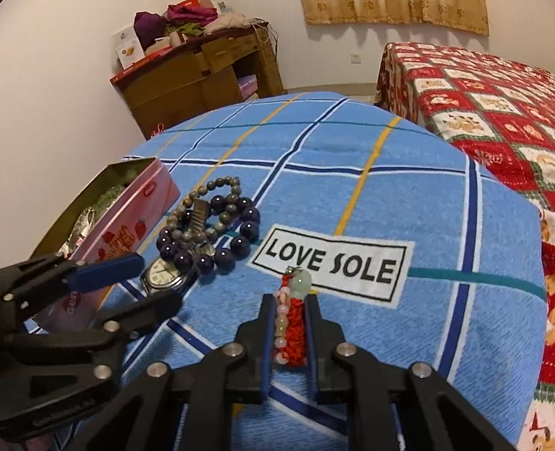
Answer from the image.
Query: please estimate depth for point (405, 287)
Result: around 10.3 centimeters
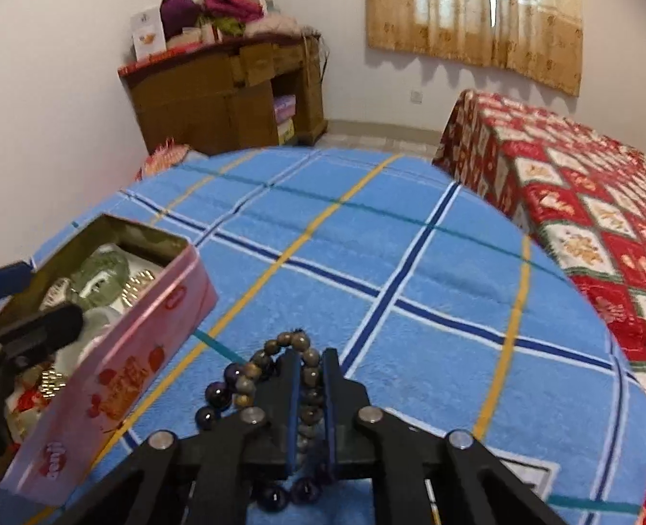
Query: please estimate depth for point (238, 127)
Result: around 105.6 centimeters
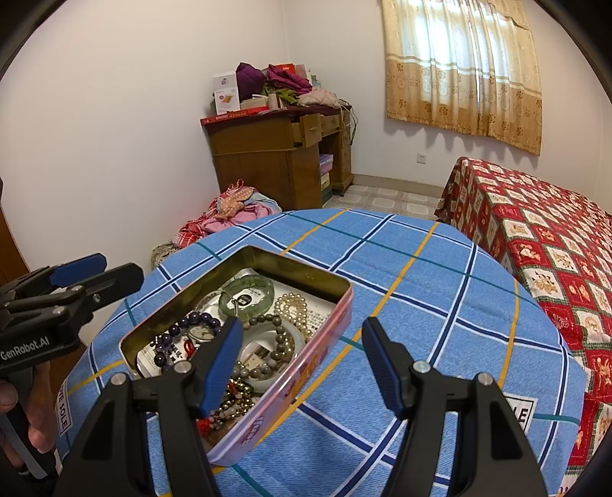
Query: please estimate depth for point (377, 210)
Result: around 172.5 centimeters
